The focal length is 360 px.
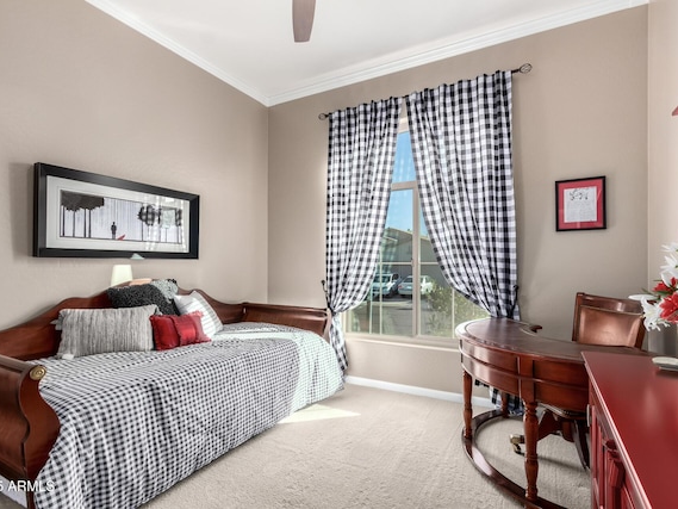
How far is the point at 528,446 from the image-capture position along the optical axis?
1667mm

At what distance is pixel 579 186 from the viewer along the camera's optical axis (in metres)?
2.54

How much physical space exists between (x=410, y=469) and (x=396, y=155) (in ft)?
8.48

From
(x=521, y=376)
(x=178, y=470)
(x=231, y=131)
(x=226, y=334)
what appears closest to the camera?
(x=521, y=376)

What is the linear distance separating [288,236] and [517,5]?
2.78m

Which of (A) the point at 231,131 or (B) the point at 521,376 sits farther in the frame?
(A) the point at 231,131

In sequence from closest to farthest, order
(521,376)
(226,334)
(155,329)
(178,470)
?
(521,376)
(178,470)
(155,329)
(226,334)

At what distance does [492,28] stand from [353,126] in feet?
4.48

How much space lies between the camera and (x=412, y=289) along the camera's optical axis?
3.33 m

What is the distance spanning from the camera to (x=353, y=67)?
342 cm

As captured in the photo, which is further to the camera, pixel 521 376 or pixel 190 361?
pixel 190 361

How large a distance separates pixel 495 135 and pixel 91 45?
2.97 m

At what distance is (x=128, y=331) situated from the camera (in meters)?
2.35

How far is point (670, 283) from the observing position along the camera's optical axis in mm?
1131

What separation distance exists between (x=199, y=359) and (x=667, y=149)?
3006 millimetres

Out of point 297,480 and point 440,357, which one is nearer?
point 297,480

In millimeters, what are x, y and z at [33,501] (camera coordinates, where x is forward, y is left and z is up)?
(1382, 1134, -918)

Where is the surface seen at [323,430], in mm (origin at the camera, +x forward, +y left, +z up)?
(2510, 105, -1226)

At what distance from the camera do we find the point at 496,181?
2734 mm

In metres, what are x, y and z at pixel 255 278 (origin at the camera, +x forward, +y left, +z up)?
(3.89, 0.89, -0.25)

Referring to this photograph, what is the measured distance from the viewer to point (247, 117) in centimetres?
381

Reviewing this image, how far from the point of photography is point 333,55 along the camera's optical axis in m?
3.22

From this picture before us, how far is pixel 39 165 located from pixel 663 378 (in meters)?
3.13
